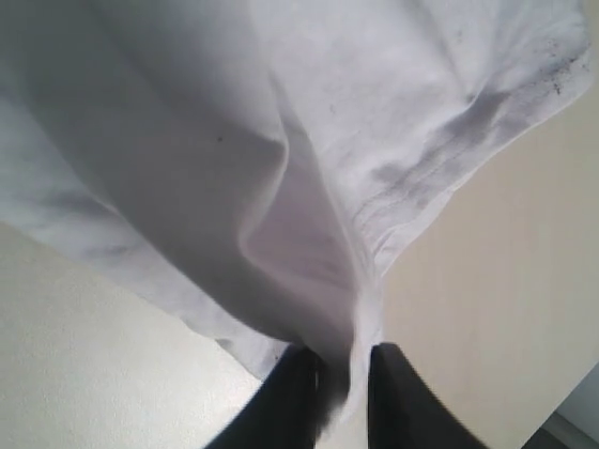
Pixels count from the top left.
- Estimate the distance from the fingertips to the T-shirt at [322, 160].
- about 0.10 m
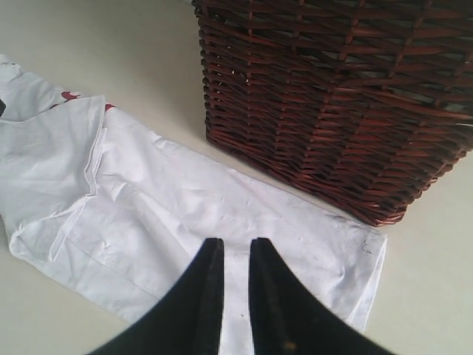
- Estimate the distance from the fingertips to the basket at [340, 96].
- about 0.24 m
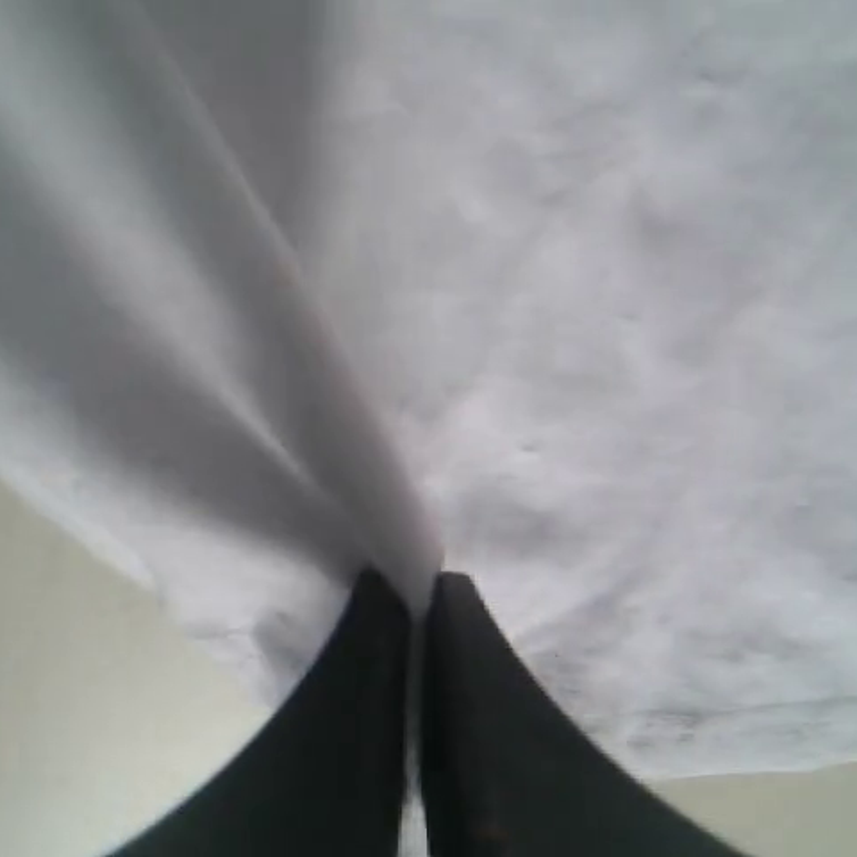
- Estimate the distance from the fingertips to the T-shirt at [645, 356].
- about 0.08 m
